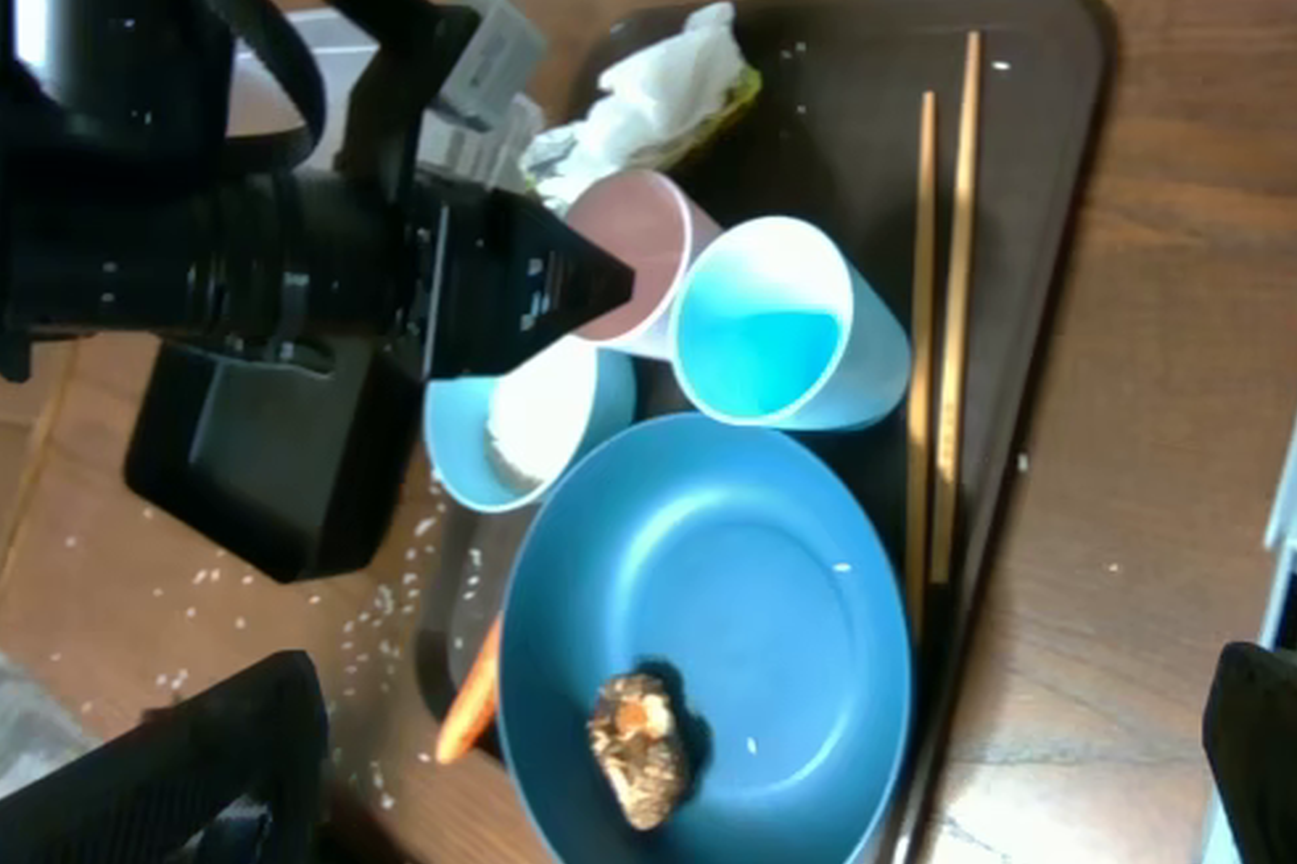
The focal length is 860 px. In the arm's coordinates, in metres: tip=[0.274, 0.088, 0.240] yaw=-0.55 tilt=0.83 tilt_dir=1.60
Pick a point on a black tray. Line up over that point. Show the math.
Black tray: pixel (851, 51)
Where the gripper would land: (1131, 649)
Gap right in the picture ~ -0.103 m
Gap up in the picture ~ 0.275 m
Picture right, in the arm's axes = (cos(yaw), sin(yaw)) = (cos(-0.55), sin(-0.55)) = (0.853, -0.523)
Picture up, in the arm's axes = (-sin(yaw), cos(yaw)) = (0.523, 0.853)
Move = gap right * picture right + gap up * picture up = -0.103 * (0.853, -0.523) + 0.275 * (0.523, 0.853) = (0.056, 0.288) m
Goal = tip + move = (0.274, 0.088) + (0.056, 0.288) = (0.330, 0.376) m
Distance to move = sqrt(0.056**2 + 0.288**2) = 0.293 m
Lined up already (within 0.02 m)? 0.293 >= 0.02, so no
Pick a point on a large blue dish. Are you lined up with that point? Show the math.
Large blue dish: pixel (706, 577)
Where the gripper would land: (1131, 649)
Gap right in the picture ~ -0.181 m
Gap up in the picture ~ 0.027 m
Picture right, in the arm's axes = (cos(yaw), sin(yaw)) = (cos(-0.55), sin(-0.55)) = (0.853, -0.523)
Picture up, in the arm's axes = (-sin(yaw), cos(yaw)) = (0.523, 0.853)
Move = gap right * picture right + gap up * picture up = -0.181 * (0.853, -0.523) + 0.027 * (0.523, 0.853) = (-0.140, 0.118) m
Goal = tip + move = (0.274, 0.088) + (-0.140, 0.118) = (0.134, 0.206) m
Distance to move = sqrt((-0.140)**2 + 0.118**2) = 0.183 m
Lined up (within 0.02 m)? 0.183 >= 0.02, so no
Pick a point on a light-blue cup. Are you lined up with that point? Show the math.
Light-blue cup: pixel (788, 331)
Where the gripper would land: (1131, 649)
Gap right in the picture ~ -0.118 m
Gap up in the picture ~ 0.126 m
Picture right, in the arm's axes = (cos(yaw), sin(yaw)) = (cos(-0.55), sin(-0.55)) = (0.853, -0.523)
Picture up, in the arm's axes = (-sin(yaw), cos(yaw)) = (0.523, 0.853)
Move = gap right * picture right + gap up * picture up = -0.118 * (0.853, -0.523) + 0.126 * (0.523, 0.853) = (-0.035, 0.169) m
Goal = tip + move = (0.274, 0.088) + (-0.035, 0.169) = (0.239, 0.257) m
Distance to move = sqrt((-0.035)**2 + 0.169**2) = 0.173 m
Lined up (within 0.02 m)? 0.173 >= 0.02, so no
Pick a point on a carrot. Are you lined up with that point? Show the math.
Carrot: pixel (471, 714)
Where the gripper would land: (1131, 649)
Gap right in the picture ~ -0.308 m
Gap up in the picture ~ -0.040 m
Picture right, in the arm's axes = (cos(yaw), sin(yaw)) = (cos(-0.55), sin(-0.55)) = (0.853, -0.523)
Picture up, in the arm's axes = (-sin(yaw), cos(yaw)) = (0.523, 0.853)
Move = gap right * picture right + gap up * picture up = -0.308 * (0.853, -0.523) + (-0.040) * (0.523, 0.853) = (-0.284, 0.127) m
Goal = tip + move = (0.274, 0.088) + (-0.284, 0.127) = (-0.010, 0.215) m
Distance to move = sqrt((-0.284)**2 + 0.127**2) = 0.311 m
Lined up (within 0.02 m)? 0.311 >= 0.02, so no
